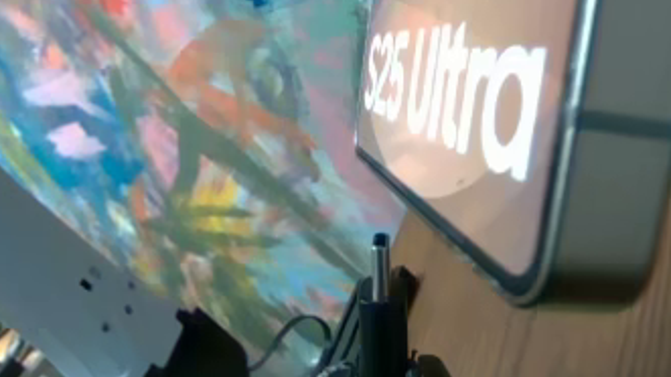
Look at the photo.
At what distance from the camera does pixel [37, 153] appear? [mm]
1472 millimetres
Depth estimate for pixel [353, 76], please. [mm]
969 millimetres
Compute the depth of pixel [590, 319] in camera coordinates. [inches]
16.2 inches
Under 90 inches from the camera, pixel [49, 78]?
yes
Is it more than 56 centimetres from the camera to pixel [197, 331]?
no
